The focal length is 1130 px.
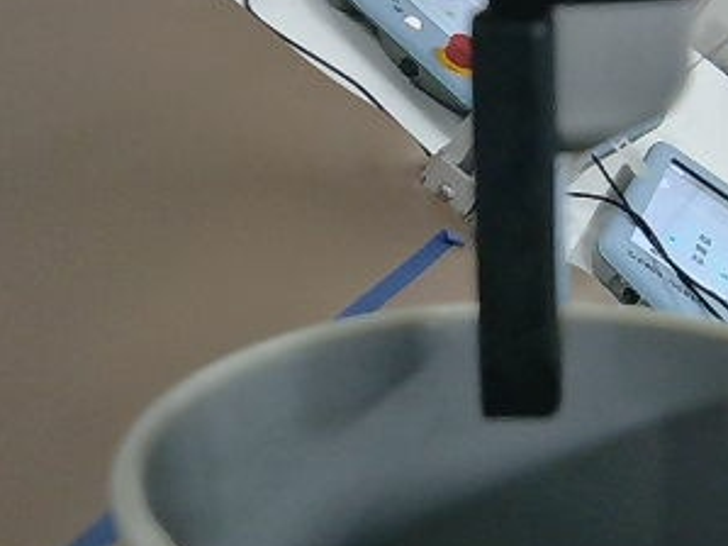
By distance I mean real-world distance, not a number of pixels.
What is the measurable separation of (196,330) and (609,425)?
0.34 metres

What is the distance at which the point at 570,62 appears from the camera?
0.12 m

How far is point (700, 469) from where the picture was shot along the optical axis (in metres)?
0.14

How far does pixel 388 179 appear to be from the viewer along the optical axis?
604 millimetres

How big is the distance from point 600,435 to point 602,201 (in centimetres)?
74.9

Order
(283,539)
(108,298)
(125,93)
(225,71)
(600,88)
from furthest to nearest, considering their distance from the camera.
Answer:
(225,71) → (125,93) → (108,298) → (283,539) → (600,88)

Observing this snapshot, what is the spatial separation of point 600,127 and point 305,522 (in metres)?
0.06

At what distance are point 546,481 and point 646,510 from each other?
14mm

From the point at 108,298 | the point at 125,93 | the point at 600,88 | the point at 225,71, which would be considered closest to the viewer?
the point at 600,88

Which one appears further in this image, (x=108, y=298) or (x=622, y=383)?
(x=108, y=298)

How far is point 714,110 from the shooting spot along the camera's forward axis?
1.13 metres

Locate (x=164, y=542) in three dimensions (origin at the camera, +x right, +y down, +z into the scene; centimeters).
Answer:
(-1.8, 2.5, 10.7)

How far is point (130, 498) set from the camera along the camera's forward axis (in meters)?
0.11

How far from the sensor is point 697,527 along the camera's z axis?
14.6 cm

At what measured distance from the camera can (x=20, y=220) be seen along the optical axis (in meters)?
0.47

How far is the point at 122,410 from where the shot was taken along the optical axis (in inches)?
16.97

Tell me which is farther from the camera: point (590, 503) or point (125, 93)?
point (125, 93)

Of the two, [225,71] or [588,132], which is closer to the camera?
[588,132]

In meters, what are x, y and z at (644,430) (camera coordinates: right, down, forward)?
(0.037, 0.021, 0.147)

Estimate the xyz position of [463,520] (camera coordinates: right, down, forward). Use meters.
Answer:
(0.014, 0.034, 0.156)

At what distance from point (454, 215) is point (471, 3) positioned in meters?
0.43

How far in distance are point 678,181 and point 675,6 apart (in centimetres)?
84.2

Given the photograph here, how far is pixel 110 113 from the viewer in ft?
1.79
